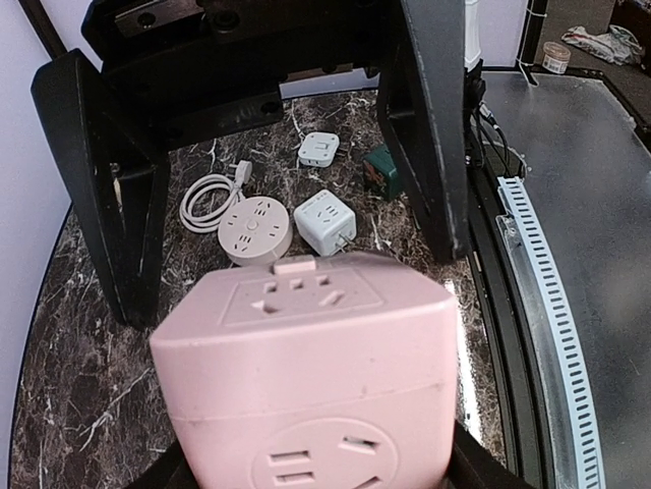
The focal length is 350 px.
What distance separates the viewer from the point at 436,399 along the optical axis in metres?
0.062

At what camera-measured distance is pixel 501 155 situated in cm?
50.9

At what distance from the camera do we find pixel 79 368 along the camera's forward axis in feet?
1.347

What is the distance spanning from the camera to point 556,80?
0.613m

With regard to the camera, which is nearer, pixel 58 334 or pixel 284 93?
pixel 58 334

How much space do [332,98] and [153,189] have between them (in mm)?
603

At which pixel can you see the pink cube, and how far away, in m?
[305, 367], 0.058 m

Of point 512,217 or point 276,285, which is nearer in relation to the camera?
point 276,285

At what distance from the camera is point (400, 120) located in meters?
0.116

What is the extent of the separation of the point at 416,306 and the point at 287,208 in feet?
1.502

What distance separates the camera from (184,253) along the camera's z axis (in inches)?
19.35

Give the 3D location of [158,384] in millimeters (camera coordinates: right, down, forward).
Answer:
(-203, 176, 389)

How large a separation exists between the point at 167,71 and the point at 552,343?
17.78 inches

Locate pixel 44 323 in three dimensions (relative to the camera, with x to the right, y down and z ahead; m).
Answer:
(-0.466, 0.132, 0.458)

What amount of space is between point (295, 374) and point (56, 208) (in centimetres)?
75.3

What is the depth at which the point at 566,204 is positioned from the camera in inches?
17.51

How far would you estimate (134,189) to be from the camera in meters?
0.110

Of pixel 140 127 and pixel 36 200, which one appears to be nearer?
pixel 140 127
